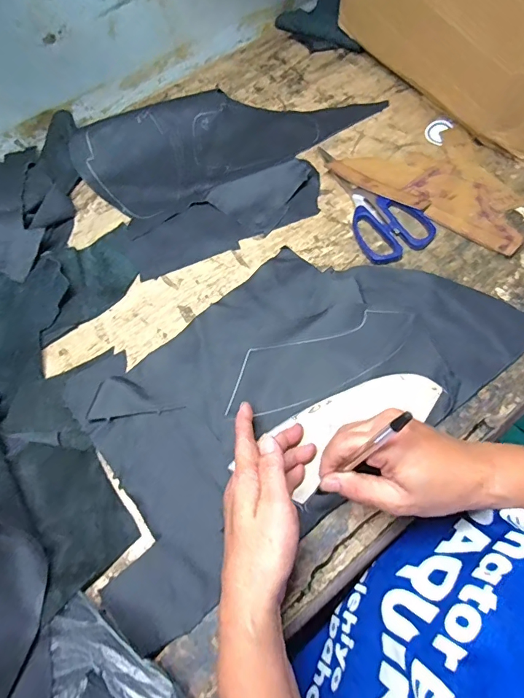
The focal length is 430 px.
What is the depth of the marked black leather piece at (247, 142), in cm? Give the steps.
Endpoints: (92, 191), (386, 101)
Actual size: about 40.2 cm
Apparent size = sqrt((386 - 92)^2 + (191 - 101)^2) = 307 px
Depth = focal length * actual size / apparent size = 430 * 40.2 / 307 = 56.3 cm
